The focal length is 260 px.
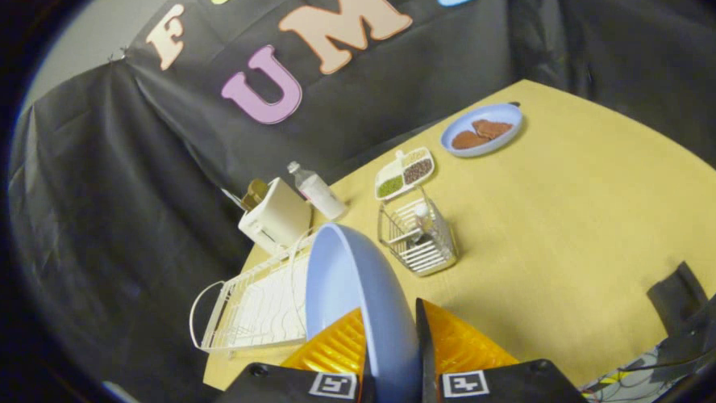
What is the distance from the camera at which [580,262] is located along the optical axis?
21.5cm

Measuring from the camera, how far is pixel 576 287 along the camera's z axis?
0.651 ft

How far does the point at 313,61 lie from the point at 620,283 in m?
1.012

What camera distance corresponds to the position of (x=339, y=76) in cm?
81.9

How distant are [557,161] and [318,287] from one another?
0.423m

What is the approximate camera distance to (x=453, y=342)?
0.298 ft

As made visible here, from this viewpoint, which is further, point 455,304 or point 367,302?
point 455,304

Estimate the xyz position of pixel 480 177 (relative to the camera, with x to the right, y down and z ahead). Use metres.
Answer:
(0.224, -0.052, 0.446)

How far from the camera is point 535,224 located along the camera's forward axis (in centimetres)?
29.8

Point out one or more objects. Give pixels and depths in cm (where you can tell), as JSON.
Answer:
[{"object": "plate", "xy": [355, 303]}, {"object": "basket", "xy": [418, 238]}, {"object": "pale wooden table", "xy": [565, 222], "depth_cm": 26.7}, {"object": "dish rack", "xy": [255, 307], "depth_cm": 58.4}, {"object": "clear bottle", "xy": [315, 191]}, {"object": "small divided tray", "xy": [405, 174], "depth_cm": 60.7}]

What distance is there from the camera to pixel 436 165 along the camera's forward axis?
567 millimetres

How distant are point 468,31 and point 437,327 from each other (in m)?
0.902

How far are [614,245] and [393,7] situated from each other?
0.910m

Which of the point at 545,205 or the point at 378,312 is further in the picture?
the point at 545,205

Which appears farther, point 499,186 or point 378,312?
point 499,186

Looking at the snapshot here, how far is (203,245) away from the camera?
0.931 metres

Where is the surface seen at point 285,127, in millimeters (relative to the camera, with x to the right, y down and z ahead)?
(-293, -325, 967)

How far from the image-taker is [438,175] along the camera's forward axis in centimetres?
53.2
